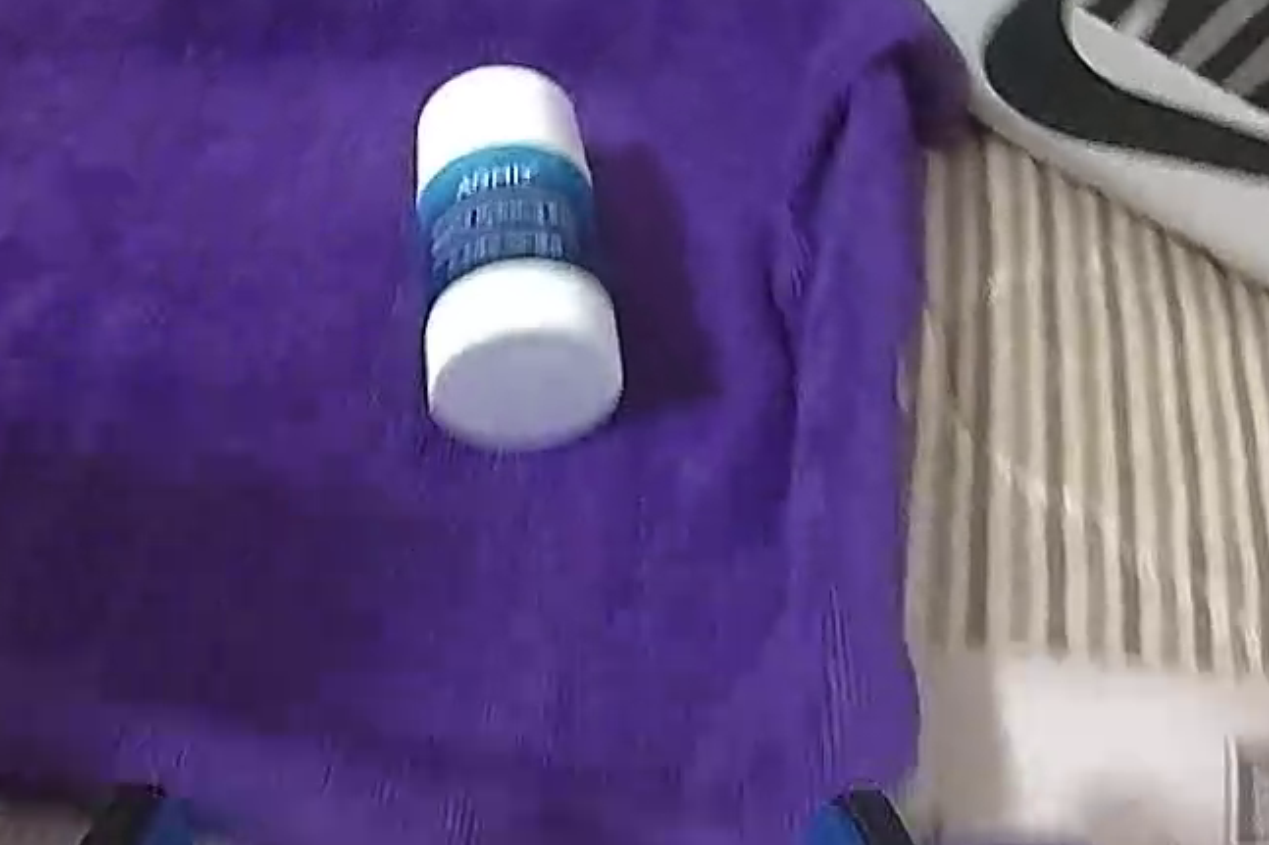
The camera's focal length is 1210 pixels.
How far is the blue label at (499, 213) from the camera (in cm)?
23.4
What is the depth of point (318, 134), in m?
0.291
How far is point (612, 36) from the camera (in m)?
0.276
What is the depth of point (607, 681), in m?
0.207
